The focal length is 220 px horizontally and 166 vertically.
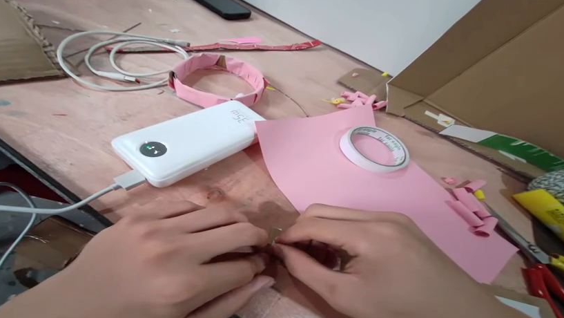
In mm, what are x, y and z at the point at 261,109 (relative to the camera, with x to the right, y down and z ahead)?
(-29, -86, 303)

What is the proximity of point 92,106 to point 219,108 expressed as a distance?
13.4cm

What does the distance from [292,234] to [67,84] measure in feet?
1.02

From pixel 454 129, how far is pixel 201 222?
1.384 feet

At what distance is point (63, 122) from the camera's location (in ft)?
0.62

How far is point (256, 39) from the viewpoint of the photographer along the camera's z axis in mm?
435

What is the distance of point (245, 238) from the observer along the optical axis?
0.12m

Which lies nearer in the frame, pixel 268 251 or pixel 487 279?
pixel 268 251

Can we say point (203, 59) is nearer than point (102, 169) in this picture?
No

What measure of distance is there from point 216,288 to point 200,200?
0.10 meters

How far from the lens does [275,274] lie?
160 millimetres

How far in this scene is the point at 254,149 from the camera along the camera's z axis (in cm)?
24.9

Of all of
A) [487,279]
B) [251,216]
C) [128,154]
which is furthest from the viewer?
[487,279]

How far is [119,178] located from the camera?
0.503ft

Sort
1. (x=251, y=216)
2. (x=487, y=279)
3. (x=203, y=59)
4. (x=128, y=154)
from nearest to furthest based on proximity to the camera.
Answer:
(x=128, y=154), (x=251, y=216), (x=487, y=279), (x=203, y=59)

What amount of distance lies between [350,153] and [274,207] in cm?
14.2

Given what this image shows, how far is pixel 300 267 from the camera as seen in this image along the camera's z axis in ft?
0.47

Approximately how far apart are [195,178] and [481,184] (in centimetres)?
38.6

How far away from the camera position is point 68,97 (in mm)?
209

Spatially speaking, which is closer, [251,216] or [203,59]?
[251,216]

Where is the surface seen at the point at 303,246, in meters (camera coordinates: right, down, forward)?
(0.018, 0.096, 0.175)

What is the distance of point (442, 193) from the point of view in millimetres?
316

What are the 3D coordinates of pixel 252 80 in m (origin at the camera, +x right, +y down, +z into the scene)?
(-0.044, -0.145, 0.326)
